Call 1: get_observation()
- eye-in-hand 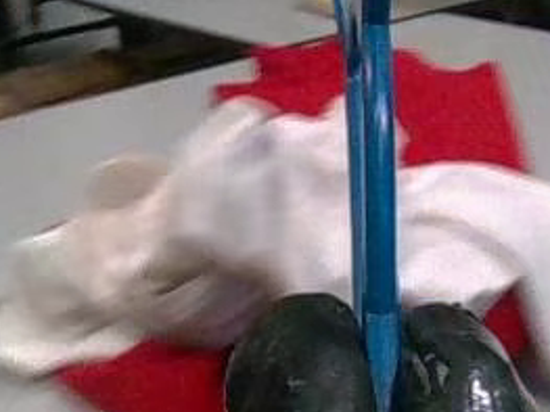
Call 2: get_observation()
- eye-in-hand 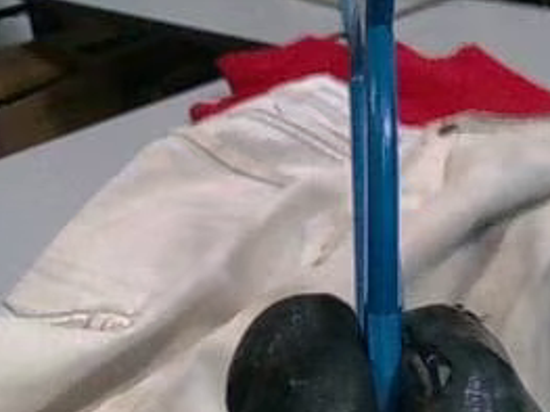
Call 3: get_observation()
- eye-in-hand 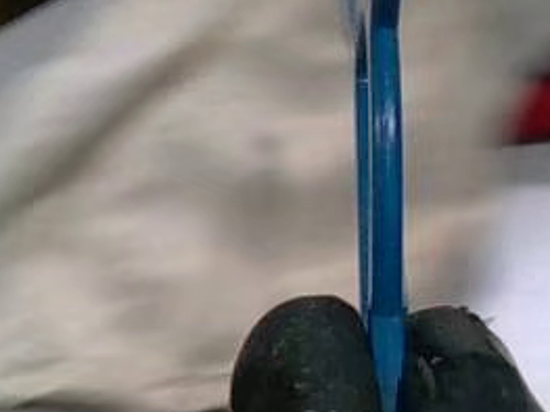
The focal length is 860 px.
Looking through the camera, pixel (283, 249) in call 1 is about 31 cm away.
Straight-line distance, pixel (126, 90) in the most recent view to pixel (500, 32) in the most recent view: 16 cm.
